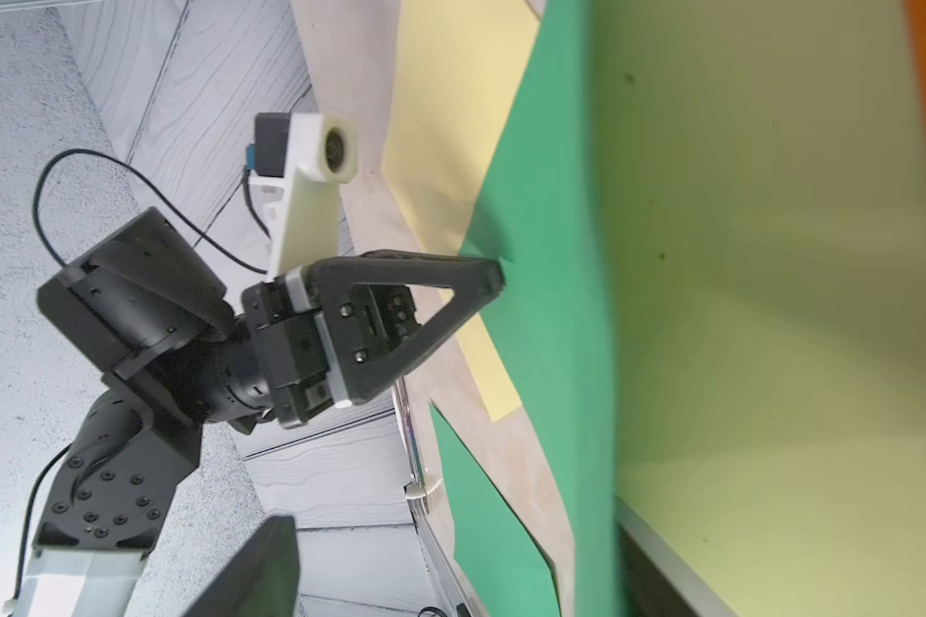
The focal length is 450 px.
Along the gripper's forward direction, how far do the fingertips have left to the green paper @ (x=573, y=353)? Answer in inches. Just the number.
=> 3.4
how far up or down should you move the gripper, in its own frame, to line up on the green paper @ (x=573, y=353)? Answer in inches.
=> down 0.9
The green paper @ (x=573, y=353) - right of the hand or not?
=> Yes.
